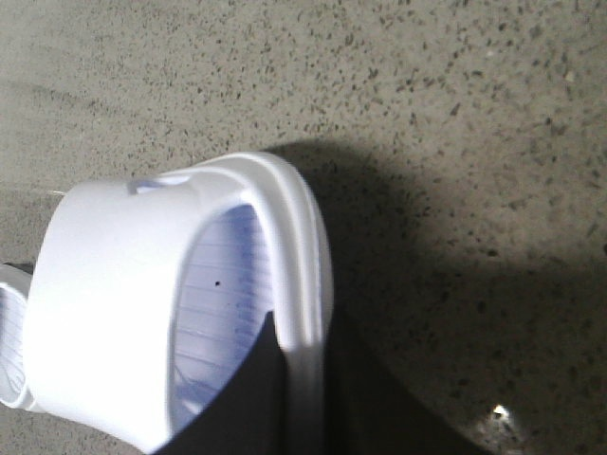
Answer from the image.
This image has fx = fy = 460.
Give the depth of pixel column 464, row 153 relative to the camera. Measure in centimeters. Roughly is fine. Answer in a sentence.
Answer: The distance between the lens and pixel column 464, row 153 is 13 centimeters.
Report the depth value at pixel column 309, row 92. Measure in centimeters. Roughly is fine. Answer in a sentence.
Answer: Relative to the camera, pixel column 309, row 92 sits at a depth of 18 centimeters.
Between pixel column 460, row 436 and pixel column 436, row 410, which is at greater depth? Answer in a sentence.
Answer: Seen from the camera, of pixel column 460, row 436 and pixel column 436, row 410 the further one is pixel column 436, row 410.
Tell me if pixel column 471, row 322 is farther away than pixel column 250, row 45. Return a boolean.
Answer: false
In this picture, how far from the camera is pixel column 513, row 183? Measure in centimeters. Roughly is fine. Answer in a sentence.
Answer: The estimated depth of pixel column 513, row 183 from the camera is 12 centimeters.
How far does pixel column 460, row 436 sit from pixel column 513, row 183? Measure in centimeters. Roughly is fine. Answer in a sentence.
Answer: A string stretched from pixel column 513, row 183 to pixel column 460, row 436 would measure 8 centimeters.
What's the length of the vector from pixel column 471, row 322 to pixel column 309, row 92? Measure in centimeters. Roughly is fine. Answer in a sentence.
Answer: Measured point to point, pixel column 471, row 322 and pixel column 309, row 92 are 10 centimeters apart.
